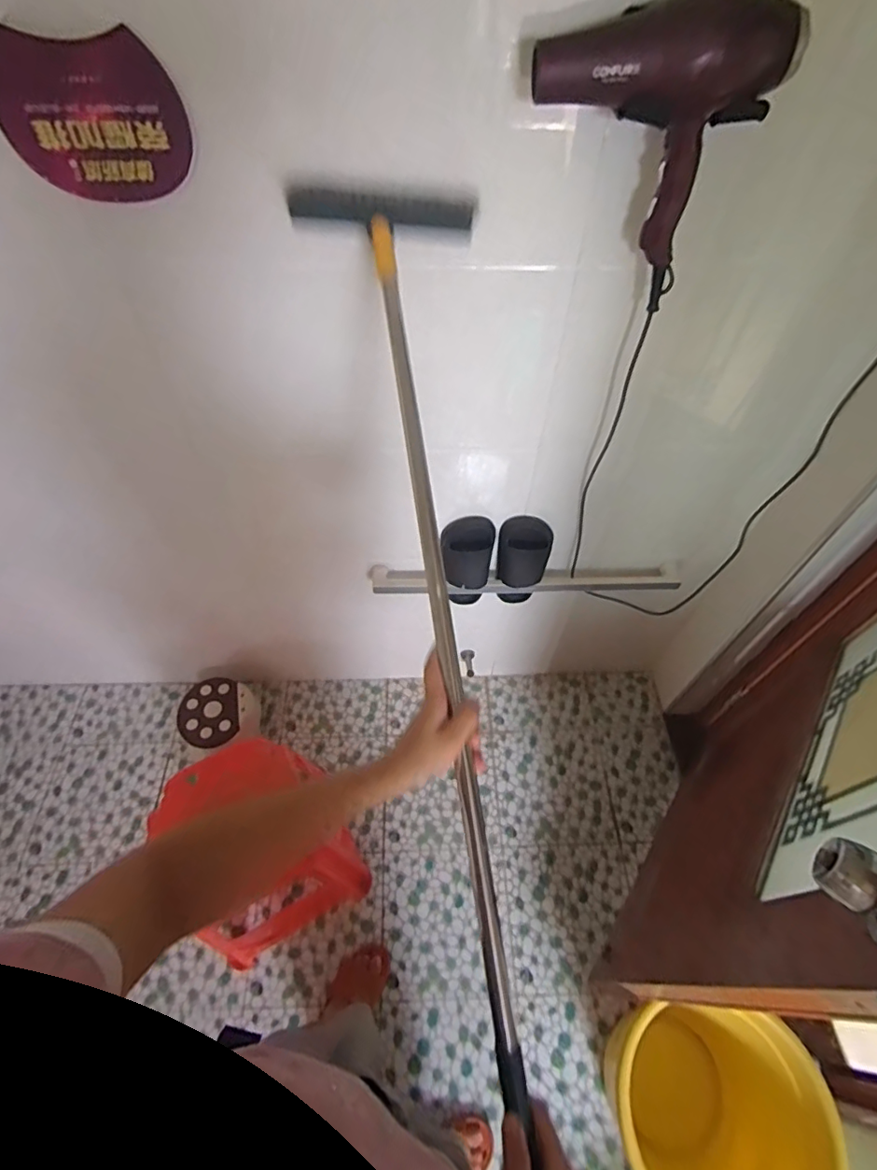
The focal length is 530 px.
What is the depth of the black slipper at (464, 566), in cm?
114.6
